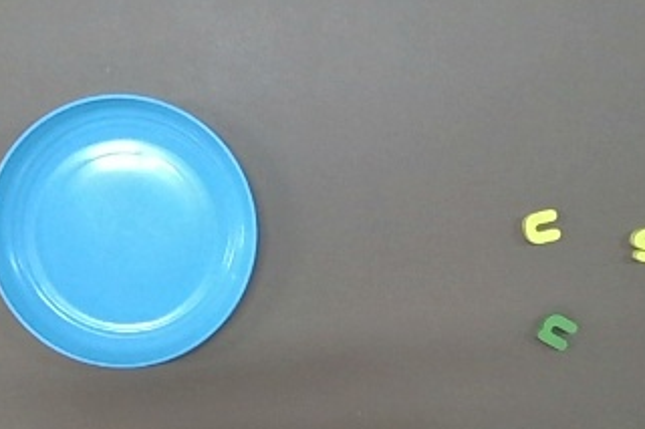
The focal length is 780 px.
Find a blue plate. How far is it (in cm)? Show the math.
Position in the image: (119, 220)
Endpoints: (24, 134), (218, 328)
Apparent size = sqrt((218 - 24)**2 + (328 - 134)**2) = 274 px
Physical size ~ 19.8 cm
Distance from the camera = focal length * physical size / apparent size = 780 * 19.8 / 274 = 56.4 cm
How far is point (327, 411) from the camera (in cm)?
59.5
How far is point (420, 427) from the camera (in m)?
0.59
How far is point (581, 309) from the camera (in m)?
0.58
